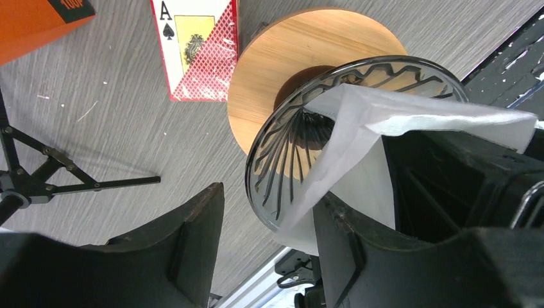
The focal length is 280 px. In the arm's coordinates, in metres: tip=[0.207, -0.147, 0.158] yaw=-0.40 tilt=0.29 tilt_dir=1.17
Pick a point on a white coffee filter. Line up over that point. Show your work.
White coffee filter: pixel (384, 122)
Going straight down, the gripper lands at: (267, 188)
Offset right in the picture ≈ 0.039 m
Offset up in the picture ≈ 0.056 m
Picture right, in the arm's axes = (cos(yaw), sin(yaw)) = (cos(-0.40), sin(-0.40)) = (0.921, -0.389)
Picture up, in the arm's axes = (-sin(yaw), cos(yaw)) = (0.389, 0.921)
Move = offset right * picture right + offset up * picture up = 0.039 * (0.921, -0.389) + 0.056 * (0.389, 0.921) = (0.058, 0.036) m
New position = tip + move = (0.207, -0.147) + (0.058, 0.036) = (0.265, -0.111) m
Distance to move = sqrt(0.058^2 + 0.036^2) = 0.068 m
Lined up already (within 0.02 m)? 0.068 >= 0.02, so no
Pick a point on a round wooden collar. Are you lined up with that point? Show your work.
Round wooden collar: pixel (283, 57)
Going straight down, the gripper lands at: (267, 188)
Offset right in the picture ≈ 0.010 m
Offset up in the picture ≈ 0.056 m
Picture right, in the arm's axes = (cos(yaw), sin(yaw)) = (cos(-0.40), sin(-0.40)) = (0.921, -0.389)
Picture up, in the arm's axes = (-sin(yaw), cos(yaw)) = (0.389, 0.921)
Move = offset right * picture right + offset up * picture up = 0.010 * (0.921, -0.389) + 0.056 * (0.389, 0.921) = (0.031, 0.048) m
New position = tip + move = (0.207, -0.147) + (0.031, 0.048) = (0.238, -0.099) m
Distance to move = sqrt(0.031^2 + 0.048^2) = 0.057 m
Lined up (within 0.02 m)? 0.057 >= 0.02, so no
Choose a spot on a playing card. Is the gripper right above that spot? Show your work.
Playing card: pixel (196, 48)
Going straight down, the gripper lands at: (267, 188)
Offset right in the picture ≈ -0.059 m
Offset up in the picture ≈ 0.045 m
Picture right, in the arm's axes = (cos(yaw), sin(yaw)) = (cos(-0.40), sin(-0.40)) = (0.921, -0.389)
Picture up, in the arm's axes = (-sin(yaw), cos(yaw)) = (0.389, 0.921)
Move = offset right * picture right + offset up * picture up = -0.059 * (0.921, -0.389) + 0.045 * (0.389, 0.921) = (-0.037, 0.064) m
New position = tip + move = (0.207, -0.147) + (-0.037, 0.064) = (0.170, -0.083) m
Distance to move = sqrt((-0.037)^2 + 0.064^2) = 0.074 m
Lined up (within 0.02 m)? 0.074 >= 0.02, so no
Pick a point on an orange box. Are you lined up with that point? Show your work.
Orange box: pixel (38, 19)
Going straight down, the gripper lands at: (267, 188)
Offset right in the picture ≈ -0.144 m
Offset up in the picture ≈ 0.073 m
Picture right, in the arm's axes = (cos(yaw), sin(yaw)) = (cos(-0.40), sin(-0.40)) = (0.921, -0.389)
Picture up, in the arm's axes = (-sin(yaw), cos(yaw)) = (0.389, 0.921)
Move = offset right * picture right + offset up * picture up = -0.144 * (0.921, -0.389) + 0.073 * (0.389, 0.921) = (-0.104, 0.123) m
New position = tip + move = (0.207, -0.147) + (-0.104, 0.123) = (0.103, -0.024) m
Distance to move = sqrt((-0.104)^2 + 0.123^2) = 0.161 m
Lined up (within 0.02 m)? 0.161 >= 0.02, so no
